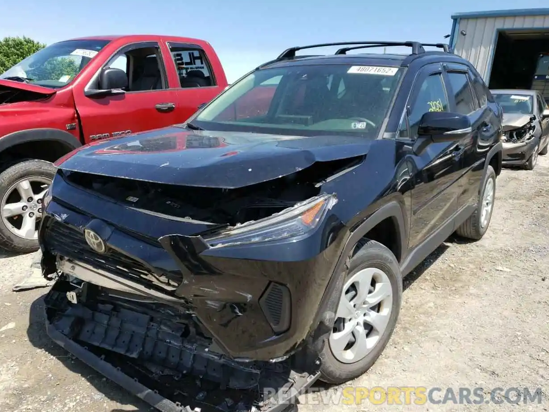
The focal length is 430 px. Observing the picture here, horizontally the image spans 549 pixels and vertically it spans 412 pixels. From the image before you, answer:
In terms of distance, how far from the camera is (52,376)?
250cm

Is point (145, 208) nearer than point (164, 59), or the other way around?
point (145, 208)

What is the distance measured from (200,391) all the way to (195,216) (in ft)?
2.79

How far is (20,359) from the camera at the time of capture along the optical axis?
2.66 m

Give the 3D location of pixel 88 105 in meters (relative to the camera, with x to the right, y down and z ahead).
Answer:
(-1.87, -1.01, 4.34)

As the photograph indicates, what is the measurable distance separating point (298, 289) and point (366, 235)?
0.87 meters

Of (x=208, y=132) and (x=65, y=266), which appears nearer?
(x=65, y=266)

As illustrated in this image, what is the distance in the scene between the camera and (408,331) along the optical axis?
3016 millimetres

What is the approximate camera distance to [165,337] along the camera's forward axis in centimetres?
228

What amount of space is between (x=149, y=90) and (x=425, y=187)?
343cm

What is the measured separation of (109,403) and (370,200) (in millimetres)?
1752

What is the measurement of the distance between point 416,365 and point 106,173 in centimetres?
211

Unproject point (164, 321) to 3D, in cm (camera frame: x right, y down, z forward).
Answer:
(-58, 61, 227)

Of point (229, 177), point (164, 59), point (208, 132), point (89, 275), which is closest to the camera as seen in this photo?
point (229, 177)

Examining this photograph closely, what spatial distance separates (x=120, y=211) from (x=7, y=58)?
30.8 metres

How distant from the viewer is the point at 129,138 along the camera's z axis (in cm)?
283

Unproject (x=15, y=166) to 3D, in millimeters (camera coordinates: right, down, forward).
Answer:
(-2363, -356, 3936)

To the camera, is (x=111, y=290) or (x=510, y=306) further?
(x=510, y=306)

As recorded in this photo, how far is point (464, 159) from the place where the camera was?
3614 millimetres

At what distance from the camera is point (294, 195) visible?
2077 millimetres

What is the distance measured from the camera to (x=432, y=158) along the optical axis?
3.00 metres

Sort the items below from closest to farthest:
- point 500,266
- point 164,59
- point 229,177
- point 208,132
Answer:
point 229,177, point 208,132, point 500,266, point 164,59

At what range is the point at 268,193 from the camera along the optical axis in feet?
6.85
